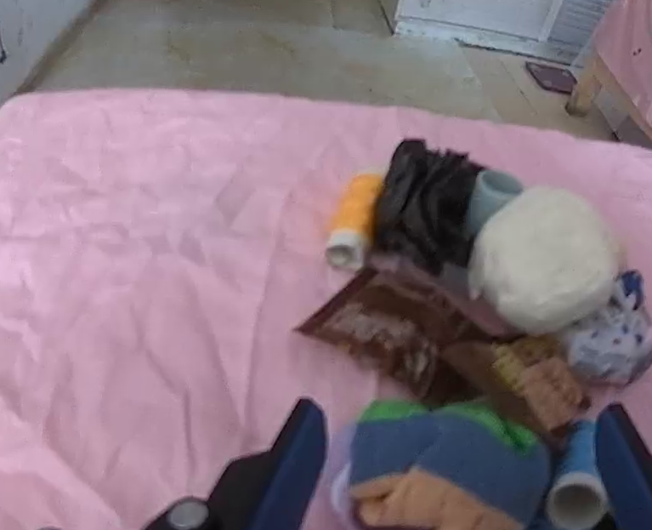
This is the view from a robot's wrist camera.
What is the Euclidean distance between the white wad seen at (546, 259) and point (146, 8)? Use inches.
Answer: ~103.7 inches
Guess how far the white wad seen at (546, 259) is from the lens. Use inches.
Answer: ~6.3 inches
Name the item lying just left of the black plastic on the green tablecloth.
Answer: The cloth is pink; an orange spool.
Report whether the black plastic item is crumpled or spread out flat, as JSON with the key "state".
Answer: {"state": "crumpled"}
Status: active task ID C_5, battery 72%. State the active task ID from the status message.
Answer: C_5
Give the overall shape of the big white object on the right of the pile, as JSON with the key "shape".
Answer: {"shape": "round"}
